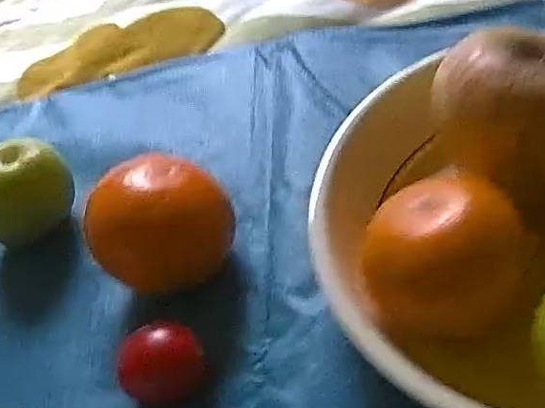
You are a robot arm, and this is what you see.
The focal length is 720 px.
From the image, the width of the orange at (x=157, y=214) is estimated at 6 cm.
The width of the red tomato-like fruit at (x=161, y=365) is 3 cm.
In this image, the depth of the orange at (x=157, y=214) is roughly 27 cm.
A string stretched from the red tomato-like fruit at (x=161, y=365) to the white bowl at (x=385, y=132) would measure 13 cm.
